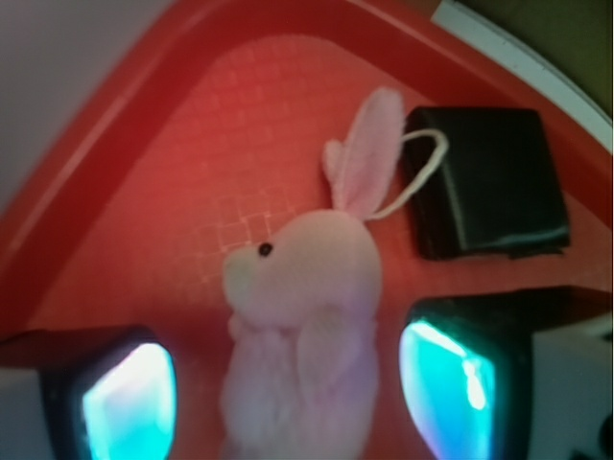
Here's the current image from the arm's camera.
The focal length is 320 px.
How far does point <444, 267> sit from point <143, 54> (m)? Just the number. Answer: 0.121
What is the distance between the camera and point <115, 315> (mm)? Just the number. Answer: 97
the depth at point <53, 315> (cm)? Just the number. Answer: 9.5
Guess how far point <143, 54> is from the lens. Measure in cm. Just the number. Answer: 9.5
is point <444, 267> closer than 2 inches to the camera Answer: No.
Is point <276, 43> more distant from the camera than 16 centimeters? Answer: No.
